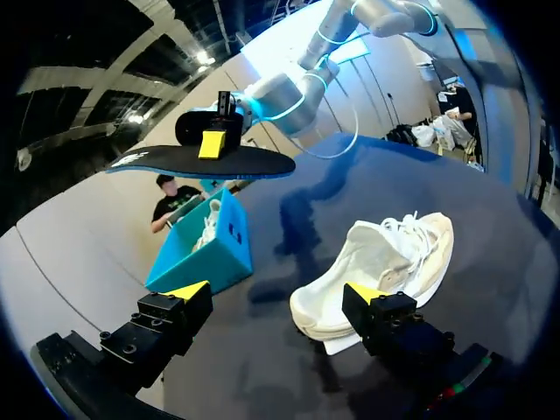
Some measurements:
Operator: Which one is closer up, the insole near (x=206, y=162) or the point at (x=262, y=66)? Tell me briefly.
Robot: The nearer one is the insole near (x=206, y=162).
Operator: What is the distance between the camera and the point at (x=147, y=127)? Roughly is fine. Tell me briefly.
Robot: 160 in.
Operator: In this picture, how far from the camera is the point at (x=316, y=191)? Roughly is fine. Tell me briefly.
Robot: The point at (x=316, y=191) sits about 23 in away.
